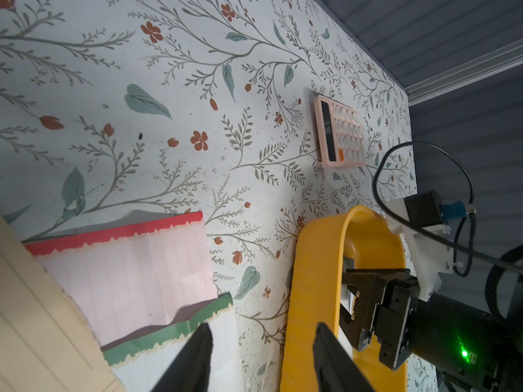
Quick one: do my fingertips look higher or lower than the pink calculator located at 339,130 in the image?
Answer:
lower
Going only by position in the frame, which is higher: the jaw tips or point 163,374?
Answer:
the jaw tips
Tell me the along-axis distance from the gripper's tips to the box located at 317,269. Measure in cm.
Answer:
10.2
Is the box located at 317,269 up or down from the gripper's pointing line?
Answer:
down
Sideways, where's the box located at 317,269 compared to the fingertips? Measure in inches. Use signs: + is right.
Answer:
2.1
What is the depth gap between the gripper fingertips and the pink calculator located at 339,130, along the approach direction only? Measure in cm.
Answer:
26.5
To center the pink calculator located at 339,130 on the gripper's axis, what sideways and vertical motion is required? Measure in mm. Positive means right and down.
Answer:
(109, -30)
